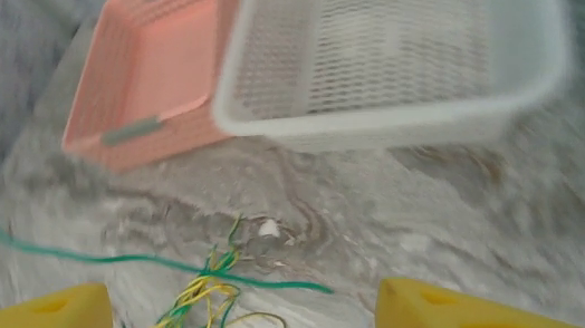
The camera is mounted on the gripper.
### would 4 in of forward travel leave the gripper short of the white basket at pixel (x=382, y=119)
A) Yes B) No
A

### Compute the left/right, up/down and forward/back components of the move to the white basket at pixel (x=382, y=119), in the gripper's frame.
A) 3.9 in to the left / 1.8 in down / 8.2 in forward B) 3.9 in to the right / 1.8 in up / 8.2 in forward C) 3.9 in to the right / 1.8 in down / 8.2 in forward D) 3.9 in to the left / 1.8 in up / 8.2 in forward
C

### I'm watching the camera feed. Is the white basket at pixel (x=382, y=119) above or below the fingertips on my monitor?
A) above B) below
A

